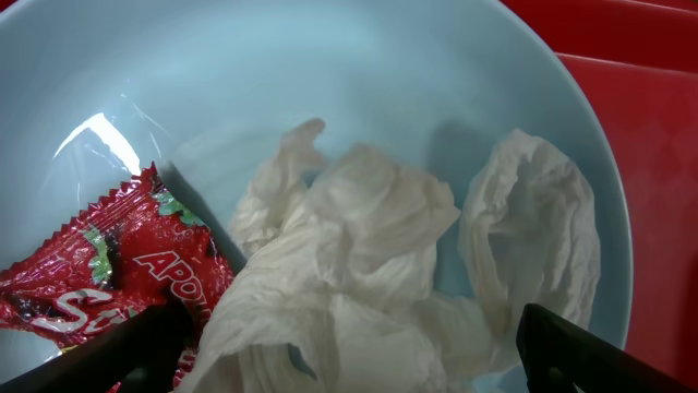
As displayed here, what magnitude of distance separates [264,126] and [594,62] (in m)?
0.104

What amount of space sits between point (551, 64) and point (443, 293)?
0.070m

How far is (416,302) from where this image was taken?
9.8 centimetres

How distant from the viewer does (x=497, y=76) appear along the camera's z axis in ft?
0.303

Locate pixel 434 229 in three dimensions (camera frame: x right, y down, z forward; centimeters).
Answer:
(2.4, 0.9, 9.9)

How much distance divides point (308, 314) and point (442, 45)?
0.254 feet

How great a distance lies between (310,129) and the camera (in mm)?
99

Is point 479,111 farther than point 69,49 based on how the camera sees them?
Yes

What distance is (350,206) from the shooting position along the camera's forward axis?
0.094 metres

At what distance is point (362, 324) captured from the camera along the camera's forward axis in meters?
0.092

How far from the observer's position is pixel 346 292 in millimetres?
93

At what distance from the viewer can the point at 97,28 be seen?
79 millimetres

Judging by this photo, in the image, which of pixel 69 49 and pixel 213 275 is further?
pixel 213 275

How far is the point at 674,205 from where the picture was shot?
0.406 feet

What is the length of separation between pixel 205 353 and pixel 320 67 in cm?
8.0

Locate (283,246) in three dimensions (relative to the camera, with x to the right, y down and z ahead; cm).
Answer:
(-1.8, 1.3, 9.5)
